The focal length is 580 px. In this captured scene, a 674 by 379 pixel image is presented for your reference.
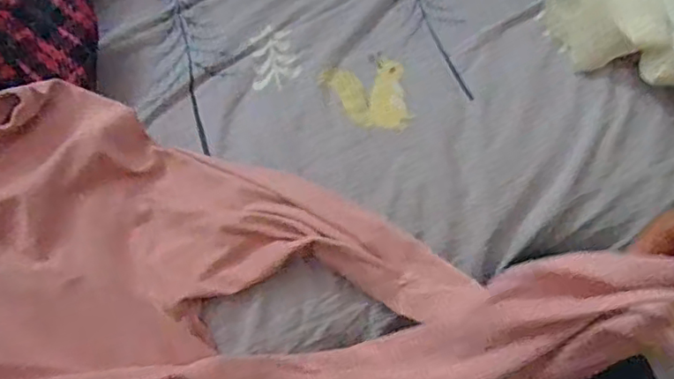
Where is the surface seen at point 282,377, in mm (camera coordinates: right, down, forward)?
(-50, 177, 536)

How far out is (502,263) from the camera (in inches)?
22.65

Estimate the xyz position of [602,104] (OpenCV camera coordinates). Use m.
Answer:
(0.285, -0.089, 0.630)

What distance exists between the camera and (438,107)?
640 millimetres

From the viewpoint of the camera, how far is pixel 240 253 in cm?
55.4

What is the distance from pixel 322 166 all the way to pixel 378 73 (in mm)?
142

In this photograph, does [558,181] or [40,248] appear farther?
[558,181]

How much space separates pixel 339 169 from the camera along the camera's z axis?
23.90 inches

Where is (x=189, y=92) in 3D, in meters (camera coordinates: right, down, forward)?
(-0.167, -0.109, 0.675)

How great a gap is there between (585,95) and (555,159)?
0.089 metres

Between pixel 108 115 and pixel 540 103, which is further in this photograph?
pixel 540 103

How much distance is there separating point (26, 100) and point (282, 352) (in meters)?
0.341

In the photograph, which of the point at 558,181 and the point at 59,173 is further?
the point at 558,181

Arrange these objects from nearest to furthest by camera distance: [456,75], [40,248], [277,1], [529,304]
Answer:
1. [529,304]
2. [40,248]
3. [456,75]
4. [277,1]

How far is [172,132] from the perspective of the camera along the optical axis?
2.086ft

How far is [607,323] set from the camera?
0.323 metres

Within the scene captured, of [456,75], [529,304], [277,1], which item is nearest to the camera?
[529,304]

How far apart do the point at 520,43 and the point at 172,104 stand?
40.1 cm

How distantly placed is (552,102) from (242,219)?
35.7 centimetres

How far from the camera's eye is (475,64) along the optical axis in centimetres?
67.4

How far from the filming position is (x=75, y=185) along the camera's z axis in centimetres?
55.4

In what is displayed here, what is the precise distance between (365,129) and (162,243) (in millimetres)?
241

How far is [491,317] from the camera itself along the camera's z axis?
1.306 ft
